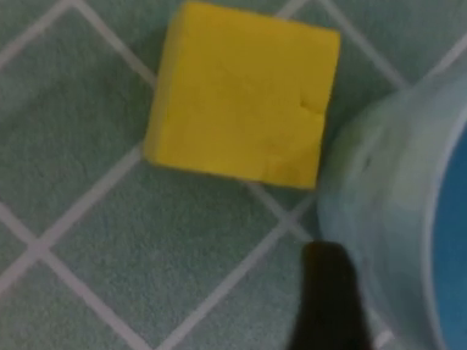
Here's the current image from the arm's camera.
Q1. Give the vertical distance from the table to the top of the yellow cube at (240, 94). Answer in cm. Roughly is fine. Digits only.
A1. 4

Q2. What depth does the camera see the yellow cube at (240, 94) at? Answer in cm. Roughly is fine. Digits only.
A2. 16

